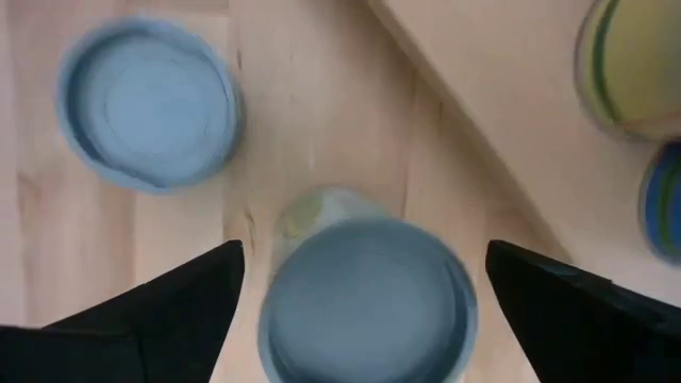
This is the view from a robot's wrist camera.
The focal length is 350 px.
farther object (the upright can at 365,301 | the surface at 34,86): the surface at 34,86
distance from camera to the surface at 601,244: 5.7 inches
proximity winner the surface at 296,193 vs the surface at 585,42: the surface at 585,42
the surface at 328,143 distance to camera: 6.7 inches
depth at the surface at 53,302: 6.5 inches
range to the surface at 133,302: 2.5 inches
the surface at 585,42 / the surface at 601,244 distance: 3.3 inches
